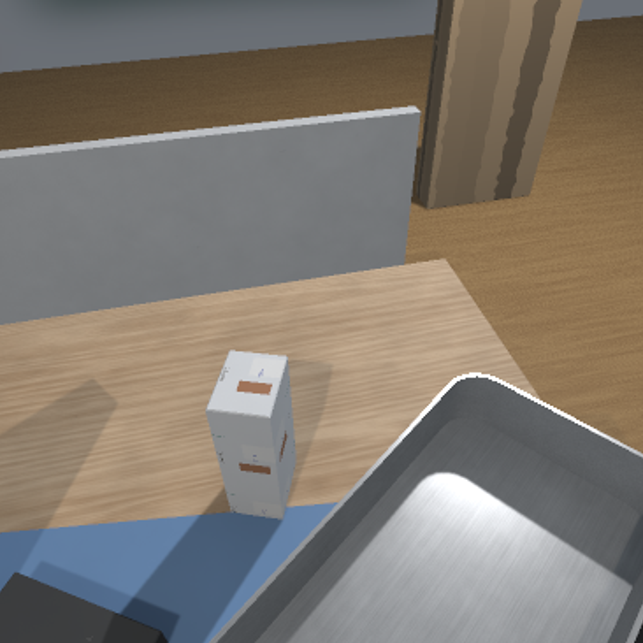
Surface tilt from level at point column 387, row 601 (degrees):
0
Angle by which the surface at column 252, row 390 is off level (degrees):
0
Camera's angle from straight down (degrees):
48
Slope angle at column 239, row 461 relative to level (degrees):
90
